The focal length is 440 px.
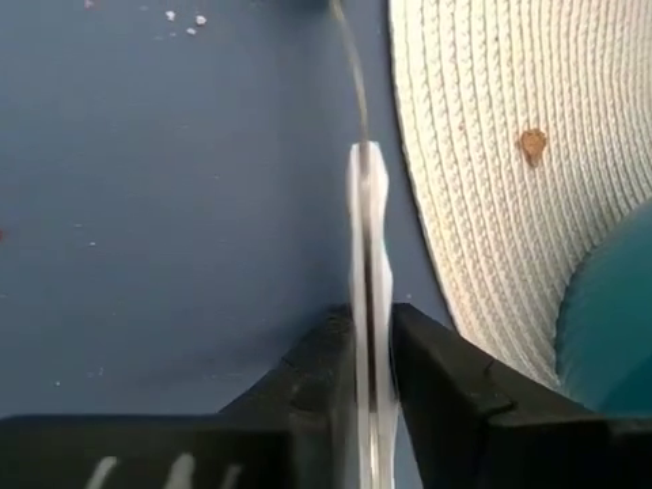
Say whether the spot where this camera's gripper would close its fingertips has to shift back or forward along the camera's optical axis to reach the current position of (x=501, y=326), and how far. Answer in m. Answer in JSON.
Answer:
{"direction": "forward", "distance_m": 0.039}

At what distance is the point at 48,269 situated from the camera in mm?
81

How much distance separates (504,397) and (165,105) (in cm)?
7.9

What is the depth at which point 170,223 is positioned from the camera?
0.299 ft

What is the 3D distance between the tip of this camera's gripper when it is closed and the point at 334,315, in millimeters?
16

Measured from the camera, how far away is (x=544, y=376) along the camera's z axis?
0.527ft

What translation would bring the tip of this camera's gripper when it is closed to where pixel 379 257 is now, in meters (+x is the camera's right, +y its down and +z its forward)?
(0.003, -0.017, 0.003)

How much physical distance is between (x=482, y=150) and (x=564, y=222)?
52 millimetres

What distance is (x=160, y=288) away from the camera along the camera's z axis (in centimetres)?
9.2

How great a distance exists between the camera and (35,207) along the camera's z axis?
78mm

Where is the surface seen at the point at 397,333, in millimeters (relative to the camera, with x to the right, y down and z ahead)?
(15, 18, 91)

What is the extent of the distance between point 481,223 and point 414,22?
0.201 feet

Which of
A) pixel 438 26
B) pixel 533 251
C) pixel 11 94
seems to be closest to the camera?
pixel 11 94

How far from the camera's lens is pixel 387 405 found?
0.106 meters

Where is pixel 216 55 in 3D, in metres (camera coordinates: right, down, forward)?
(-0.023, -0.039, 0.091)

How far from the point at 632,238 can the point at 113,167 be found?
142 mm

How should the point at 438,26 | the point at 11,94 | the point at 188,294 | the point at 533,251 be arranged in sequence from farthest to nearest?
1. the point at 533,251
2. the point at 438,26
3. the point at 188,294
4. the point at 11,94

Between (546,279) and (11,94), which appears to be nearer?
(11,94)

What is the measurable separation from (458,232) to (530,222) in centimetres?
3.6

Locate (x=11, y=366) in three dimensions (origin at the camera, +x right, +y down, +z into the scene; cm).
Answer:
(-5.8, 2.2, 8.0)

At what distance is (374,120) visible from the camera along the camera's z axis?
0.114 meters

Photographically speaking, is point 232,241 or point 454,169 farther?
point 454,169

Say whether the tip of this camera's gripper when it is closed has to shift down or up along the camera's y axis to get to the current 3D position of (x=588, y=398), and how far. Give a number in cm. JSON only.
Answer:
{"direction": "down", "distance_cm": 2.6}

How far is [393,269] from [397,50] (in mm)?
57

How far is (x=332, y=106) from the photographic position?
0.107 m

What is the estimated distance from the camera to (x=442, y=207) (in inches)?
4.98

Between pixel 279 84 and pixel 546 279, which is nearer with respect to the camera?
pixel 279 84
